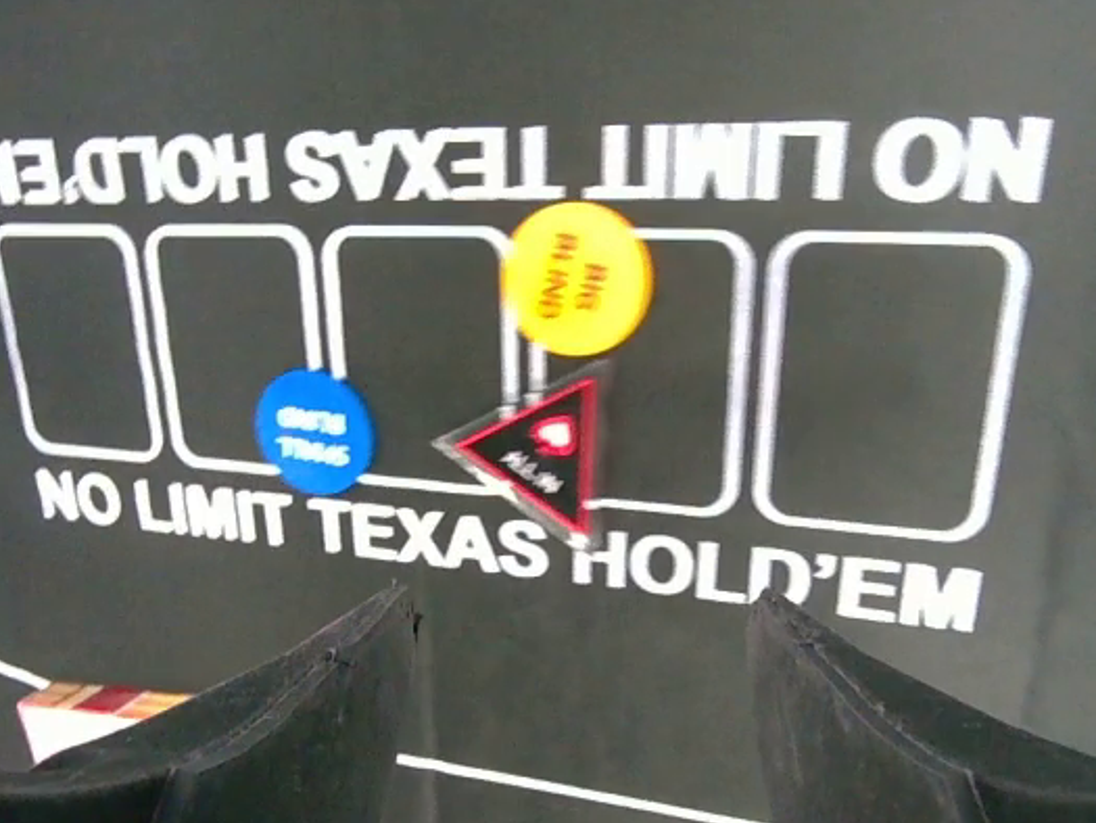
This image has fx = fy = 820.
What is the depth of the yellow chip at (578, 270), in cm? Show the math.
Real size ≈ 4.9 cm
Edges: (578, 203), (578, 356)
Size in pixels = 356 − 203 = 153 px
Distance = focal length × real size / size in pixels = 820 × 4.9 / 153 = 26.3 cm
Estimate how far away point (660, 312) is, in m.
0.27
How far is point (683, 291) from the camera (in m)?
0.26
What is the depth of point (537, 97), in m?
0.26
